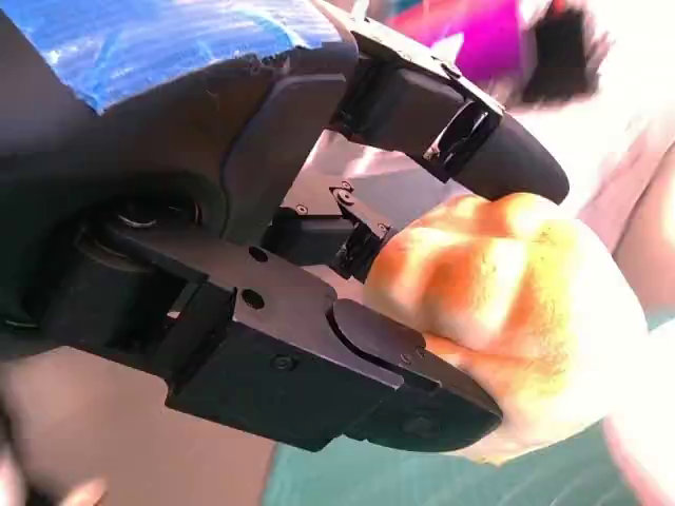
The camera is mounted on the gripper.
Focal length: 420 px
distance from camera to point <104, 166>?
about 5.4 centimeters
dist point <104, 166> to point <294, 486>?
about 32.9 centimeters
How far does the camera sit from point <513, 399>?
about 10.5 centimeters
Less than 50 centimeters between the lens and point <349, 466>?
yes
